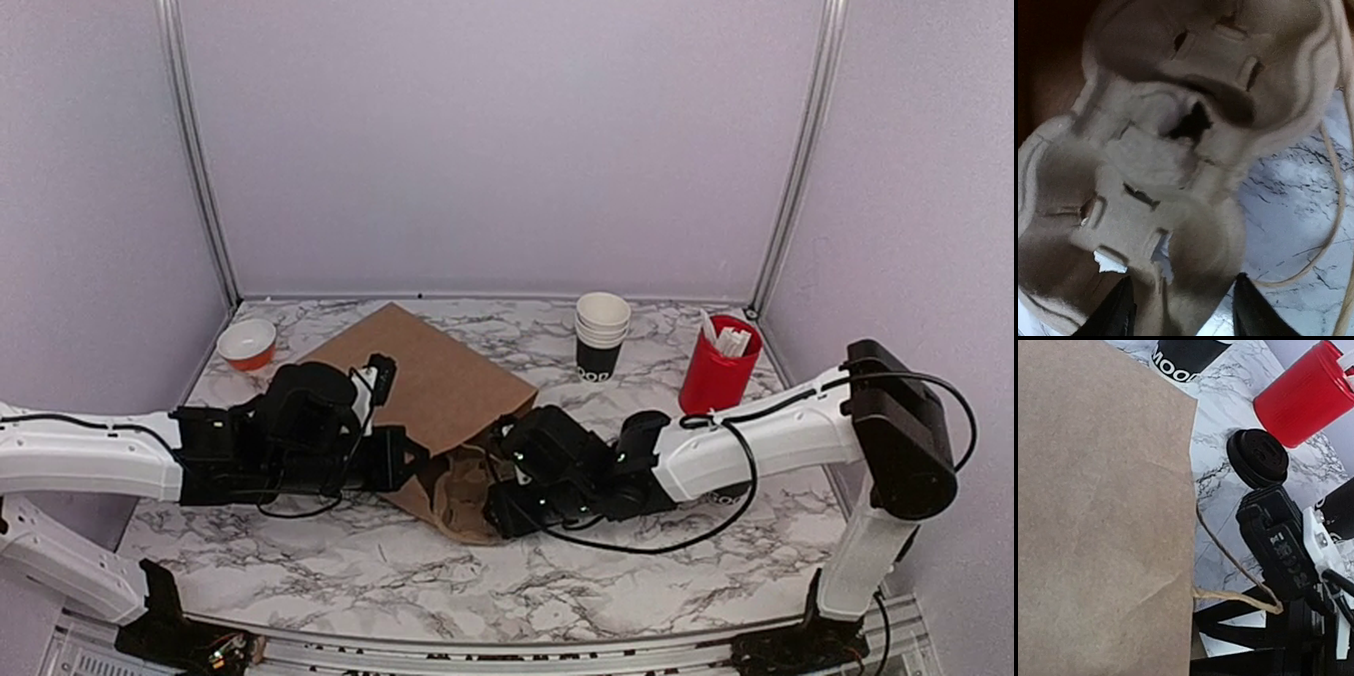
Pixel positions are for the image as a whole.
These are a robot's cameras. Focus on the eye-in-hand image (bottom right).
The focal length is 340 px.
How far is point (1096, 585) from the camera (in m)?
0.119
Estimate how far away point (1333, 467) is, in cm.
57.1
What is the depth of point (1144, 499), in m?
0.147
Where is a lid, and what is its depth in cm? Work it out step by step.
Pixel: (1259, 457)
Endpoints: (1233, 434), (1283, 483)
Apparent size = √((1283 − 1233)² + (483 − 434)²) = 70 px
Real size ≈ 8.9 cm
Distance = focal length × real size / apparent size = 340 × 8.9 / 70 = 43.2 cm
